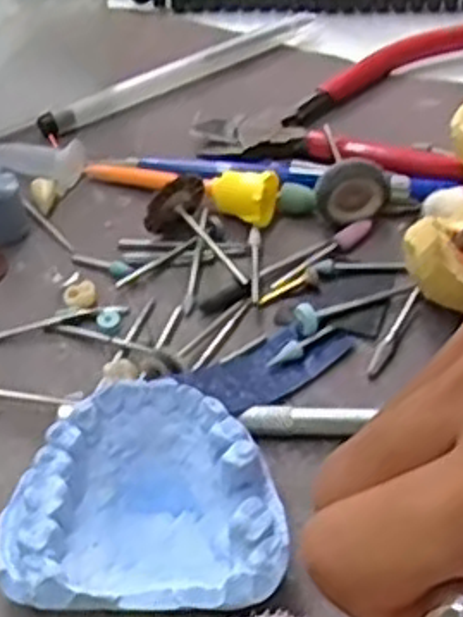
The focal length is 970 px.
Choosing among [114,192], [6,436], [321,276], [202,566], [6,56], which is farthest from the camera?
[6,56]

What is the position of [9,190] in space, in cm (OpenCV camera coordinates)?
(-7.4, -3.9, 31.9)

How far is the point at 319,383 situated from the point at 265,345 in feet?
0.070

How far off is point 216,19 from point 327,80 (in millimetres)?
74

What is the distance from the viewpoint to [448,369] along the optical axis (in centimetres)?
17.5

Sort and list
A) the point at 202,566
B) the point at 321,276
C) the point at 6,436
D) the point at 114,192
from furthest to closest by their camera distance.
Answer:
1. the point at 114,192
2. the point at 321,276
3. the point at 6,436
4. the point at 202,566

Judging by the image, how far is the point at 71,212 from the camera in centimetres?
34.5

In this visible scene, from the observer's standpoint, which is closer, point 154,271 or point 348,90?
point 154,271

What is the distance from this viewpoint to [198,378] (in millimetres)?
280

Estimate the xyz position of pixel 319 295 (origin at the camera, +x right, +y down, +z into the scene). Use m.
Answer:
(0.028, -0.004, 0.312)

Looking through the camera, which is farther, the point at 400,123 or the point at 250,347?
the point at 400,123

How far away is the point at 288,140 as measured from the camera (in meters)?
0.356

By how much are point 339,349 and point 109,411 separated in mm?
80

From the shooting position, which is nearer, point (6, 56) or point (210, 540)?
point (210, 540)

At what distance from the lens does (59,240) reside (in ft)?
1.093

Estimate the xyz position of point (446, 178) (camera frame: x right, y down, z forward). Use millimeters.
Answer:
(72, -43, 331)

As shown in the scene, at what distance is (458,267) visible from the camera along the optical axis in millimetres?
289

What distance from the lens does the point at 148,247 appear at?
32.9 cm

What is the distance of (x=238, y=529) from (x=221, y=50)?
22.7 centimetres

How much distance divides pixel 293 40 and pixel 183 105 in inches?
2.35

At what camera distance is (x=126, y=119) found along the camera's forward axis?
0.384 meters

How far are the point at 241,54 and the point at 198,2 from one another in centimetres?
4.7

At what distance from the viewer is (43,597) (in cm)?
22.4
